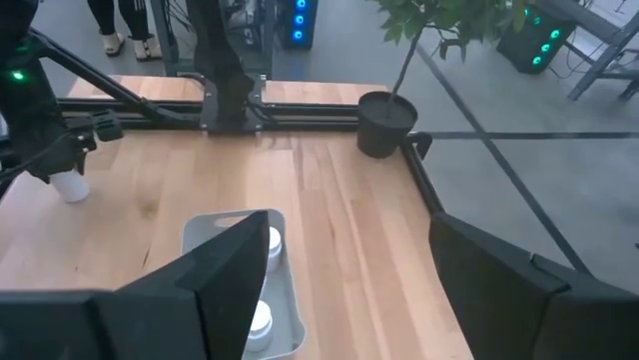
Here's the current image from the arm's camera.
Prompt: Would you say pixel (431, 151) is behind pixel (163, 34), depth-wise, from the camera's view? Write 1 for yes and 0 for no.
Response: 1

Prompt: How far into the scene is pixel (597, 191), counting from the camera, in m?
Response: Around 2.100 m.

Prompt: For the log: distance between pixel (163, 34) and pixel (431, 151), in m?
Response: Around 1.767 m.

